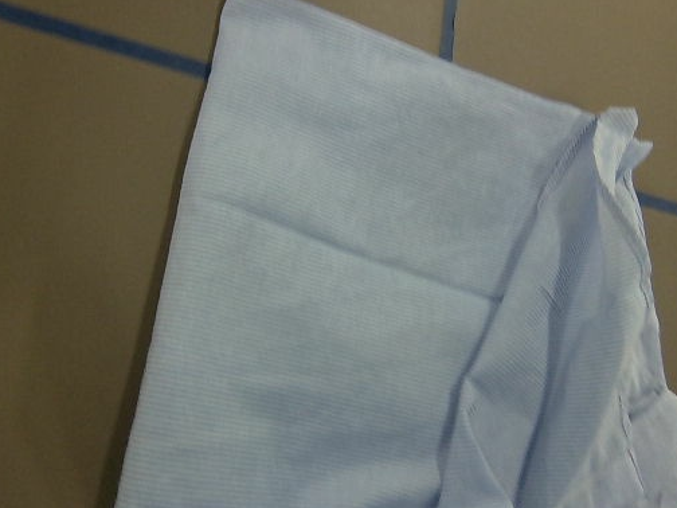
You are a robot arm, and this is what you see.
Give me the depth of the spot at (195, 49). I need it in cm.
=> The spot at (195, 49) sits about 35.1 centimetres away.
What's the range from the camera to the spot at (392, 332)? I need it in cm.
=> 36.5 centimetres.
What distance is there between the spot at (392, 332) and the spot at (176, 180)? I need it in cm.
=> Roughly 14.9 centimetres.
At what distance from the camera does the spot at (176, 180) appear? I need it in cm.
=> Looks like 33.9 centimetres.
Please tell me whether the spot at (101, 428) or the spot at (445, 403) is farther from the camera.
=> The spot at (445, 403) is deeper.
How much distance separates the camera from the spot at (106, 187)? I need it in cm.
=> About 32.6 centimetres from the camera.
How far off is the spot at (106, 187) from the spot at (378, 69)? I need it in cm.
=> Best guess: 17.3 centimetres.
